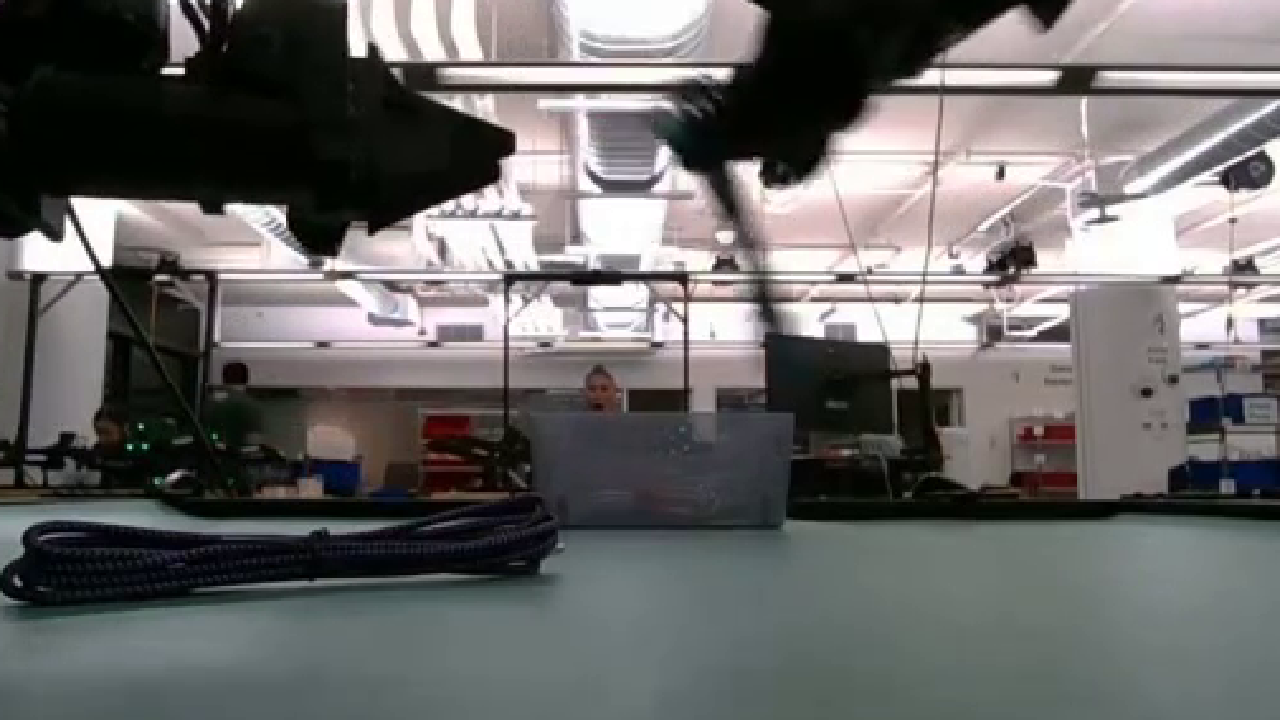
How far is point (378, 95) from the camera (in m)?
0.37
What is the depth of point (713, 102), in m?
0.41
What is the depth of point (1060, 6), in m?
0.42
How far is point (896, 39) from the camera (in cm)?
35.9
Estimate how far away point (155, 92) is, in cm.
35.6
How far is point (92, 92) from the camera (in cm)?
34.9
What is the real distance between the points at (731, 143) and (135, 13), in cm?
27.9
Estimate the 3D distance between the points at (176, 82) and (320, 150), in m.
0.09
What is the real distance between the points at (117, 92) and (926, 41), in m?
0.38
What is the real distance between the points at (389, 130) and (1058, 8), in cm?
34.2
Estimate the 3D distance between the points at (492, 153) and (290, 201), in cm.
9.8
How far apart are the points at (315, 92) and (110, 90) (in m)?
0.11
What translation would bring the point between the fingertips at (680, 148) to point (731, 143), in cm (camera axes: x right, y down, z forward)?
2.5, -0.1, -0.5
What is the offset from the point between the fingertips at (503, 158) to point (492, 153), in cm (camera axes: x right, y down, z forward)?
-0.1, 0.5, -2.7
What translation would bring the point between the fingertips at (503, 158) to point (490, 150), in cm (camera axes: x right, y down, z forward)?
-0.3, 0.4, -2.7
